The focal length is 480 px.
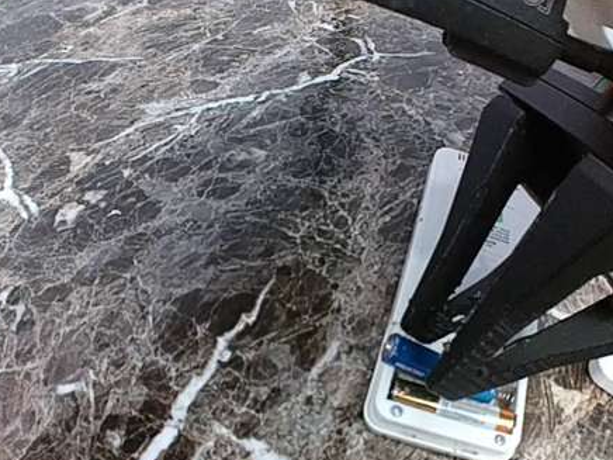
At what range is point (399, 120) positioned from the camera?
26.1 cm

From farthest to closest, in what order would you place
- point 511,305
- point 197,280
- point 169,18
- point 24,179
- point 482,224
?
point 169,18
point 24,179
point 197,280
point 482,224
point 511,305

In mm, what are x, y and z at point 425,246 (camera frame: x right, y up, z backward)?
(46, -6, -182)

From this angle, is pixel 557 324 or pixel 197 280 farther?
pixel 197 280

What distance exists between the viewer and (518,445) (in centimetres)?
14.8

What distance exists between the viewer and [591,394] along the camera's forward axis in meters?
0.162

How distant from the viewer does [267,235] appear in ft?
0.657

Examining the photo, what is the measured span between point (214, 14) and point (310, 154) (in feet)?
0.555

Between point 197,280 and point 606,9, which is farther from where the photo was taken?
point 197,280

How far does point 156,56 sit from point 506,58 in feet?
0.852

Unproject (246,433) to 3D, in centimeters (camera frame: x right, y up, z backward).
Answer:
(-2.0, -6.6, -14.7)

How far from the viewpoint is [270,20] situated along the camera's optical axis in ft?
1.076

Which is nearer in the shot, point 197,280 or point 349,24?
point 197,280

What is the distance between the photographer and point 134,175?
218 mm

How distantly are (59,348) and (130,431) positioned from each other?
0.142ft

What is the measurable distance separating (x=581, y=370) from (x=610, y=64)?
13.0 cm

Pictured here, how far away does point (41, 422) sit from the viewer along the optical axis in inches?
5.53

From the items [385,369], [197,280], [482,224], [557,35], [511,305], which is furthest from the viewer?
[197,280]

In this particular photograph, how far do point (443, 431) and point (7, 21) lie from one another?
1.372 feet

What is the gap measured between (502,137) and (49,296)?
17.1 cm

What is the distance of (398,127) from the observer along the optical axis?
256 mm

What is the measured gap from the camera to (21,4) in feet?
1.130

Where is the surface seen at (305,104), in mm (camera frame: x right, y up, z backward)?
(-1, 69, -262)
